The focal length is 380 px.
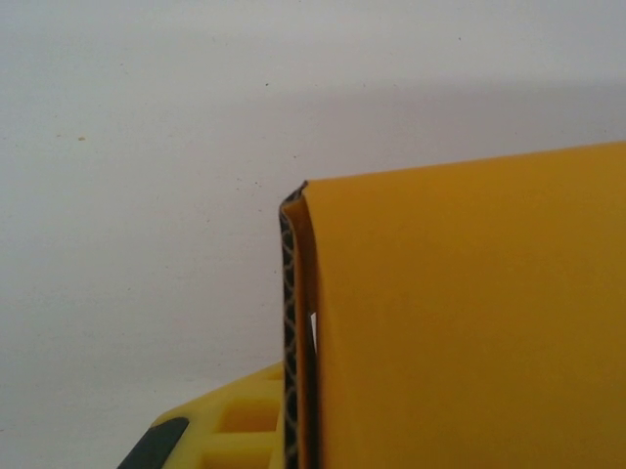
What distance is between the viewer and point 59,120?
20.9cm

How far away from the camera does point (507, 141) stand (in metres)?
0.237

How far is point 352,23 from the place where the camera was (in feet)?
0.847

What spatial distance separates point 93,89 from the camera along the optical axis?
21.8 centimetres

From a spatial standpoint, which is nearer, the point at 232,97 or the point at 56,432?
the point at 56,432

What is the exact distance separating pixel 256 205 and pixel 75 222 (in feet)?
0.299

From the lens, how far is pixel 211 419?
6.5 centimetres

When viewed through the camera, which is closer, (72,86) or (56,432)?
(56,432)

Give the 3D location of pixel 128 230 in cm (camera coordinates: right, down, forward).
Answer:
(-9.2, -0.2, 19.3)

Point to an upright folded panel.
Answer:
(469, 313)

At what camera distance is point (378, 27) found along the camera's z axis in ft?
0.850

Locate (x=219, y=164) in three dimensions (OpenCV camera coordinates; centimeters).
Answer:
(-5.0, -3.9, 21.2)

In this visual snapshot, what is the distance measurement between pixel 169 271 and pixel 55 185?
77mm

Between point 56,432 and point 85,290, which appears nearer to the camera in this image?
point 56,432

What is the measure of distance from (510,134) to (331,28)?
135 mm

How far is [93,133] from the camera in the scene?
21.0 cm

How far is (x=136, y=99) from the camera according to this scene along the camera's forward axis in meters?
0.220

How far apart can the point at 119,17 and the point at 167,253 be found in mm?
160
